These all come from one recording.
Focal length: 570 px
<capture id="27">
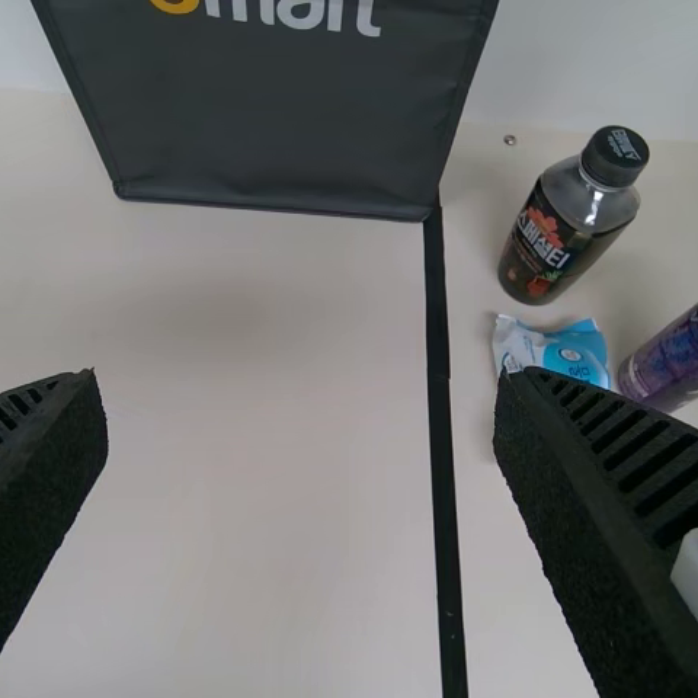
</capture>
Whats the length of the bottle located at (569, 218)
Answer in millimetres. 165 mm
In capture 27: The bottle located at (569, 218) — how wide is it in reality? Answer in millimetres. 72 mm
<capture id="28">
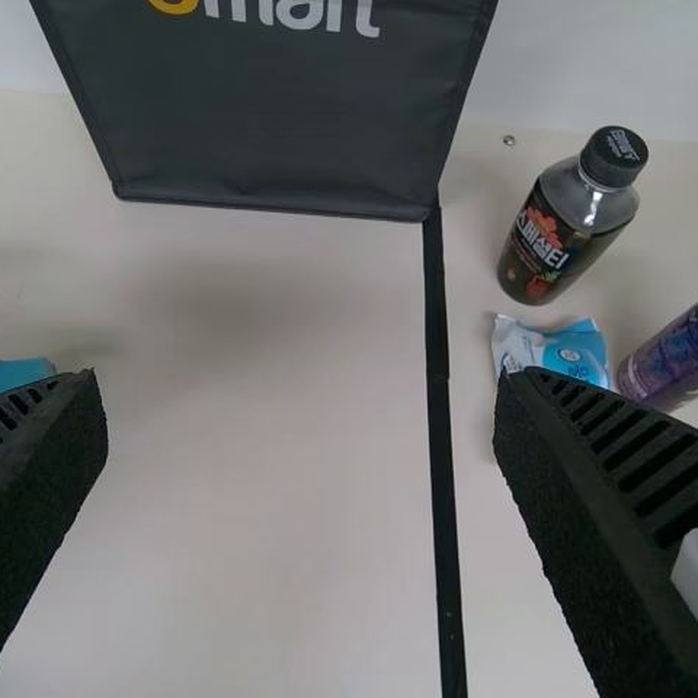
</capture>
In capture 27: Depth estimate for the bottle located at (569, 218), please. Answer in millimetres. 409 mm
